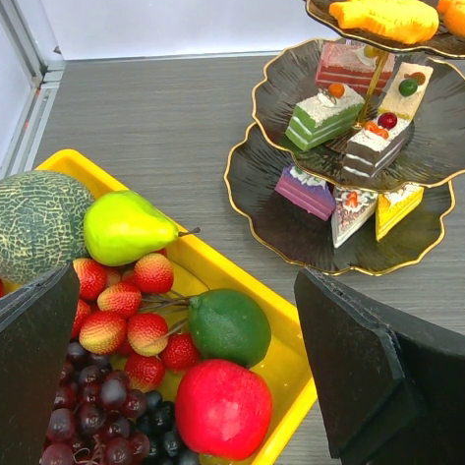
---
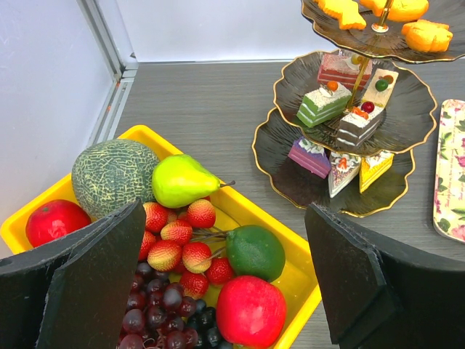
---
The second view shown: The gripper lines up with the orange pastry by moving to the right.
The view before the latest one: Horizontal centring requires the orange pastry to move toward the left.
